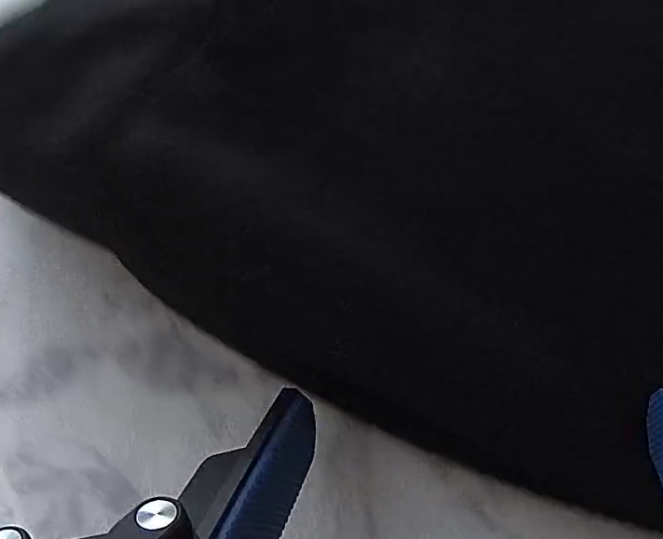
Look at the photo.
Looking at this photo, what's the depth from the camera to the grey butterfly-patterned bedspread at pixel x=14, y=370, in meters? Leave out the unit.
0.152
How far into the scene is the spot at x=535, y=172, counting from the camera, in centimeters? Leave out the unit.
12.7
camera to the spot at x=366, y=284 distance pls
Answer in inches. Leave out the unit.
4.8
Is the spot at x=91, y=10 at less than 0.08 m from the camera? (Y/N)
N.
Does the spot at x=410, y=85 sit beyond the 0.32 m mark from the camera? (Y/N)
N.
